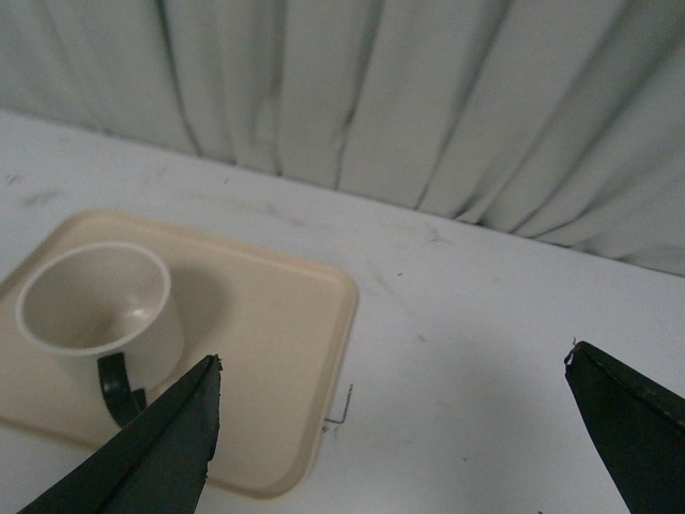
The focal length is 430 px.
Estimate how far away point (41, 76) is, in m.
0.470
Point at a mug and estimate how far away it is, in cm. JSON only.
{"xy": [96, 307], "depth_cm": 35.2}
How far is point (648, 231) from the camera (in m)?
0.458
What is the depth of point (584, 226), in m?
0.464
